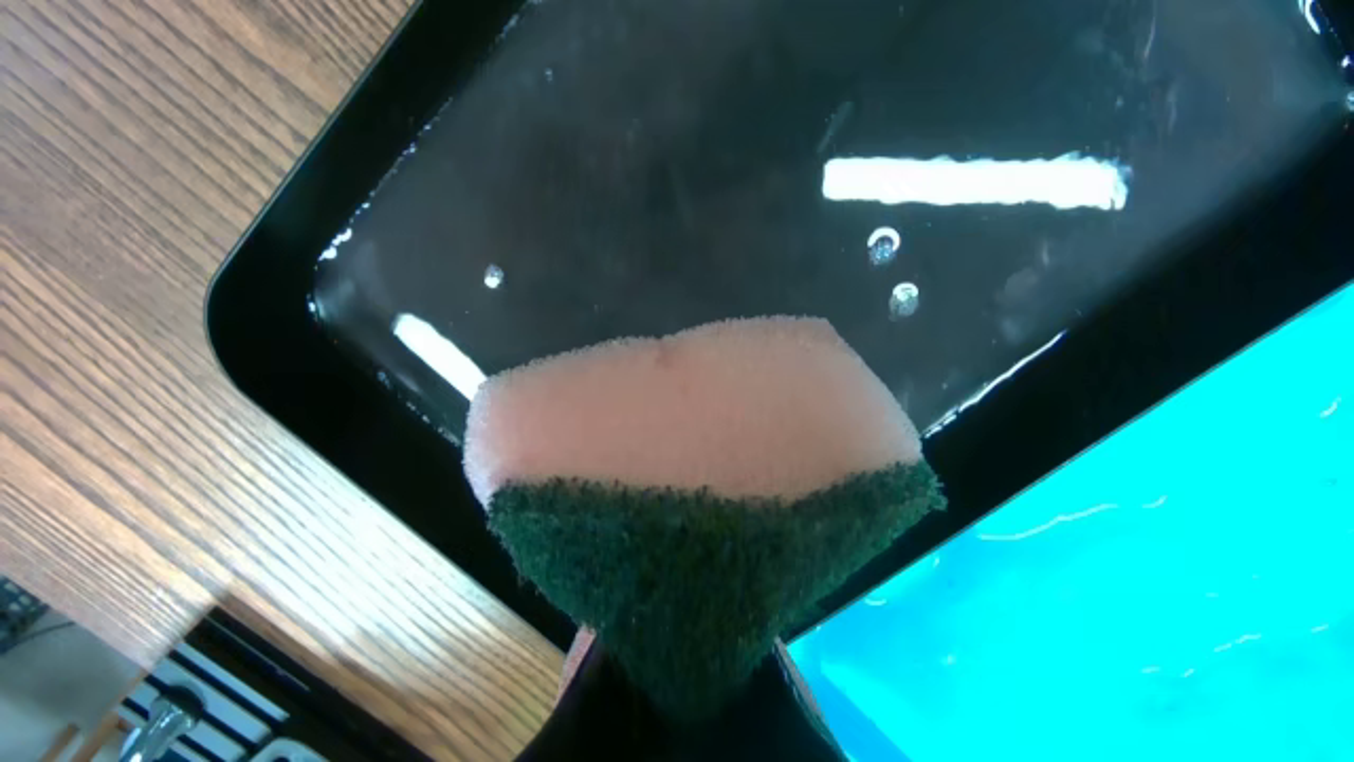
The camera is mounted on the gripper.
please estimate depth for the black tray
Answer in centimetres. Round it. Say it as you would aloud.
seventeen centimetres
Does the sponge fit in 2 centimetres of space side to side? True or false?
false
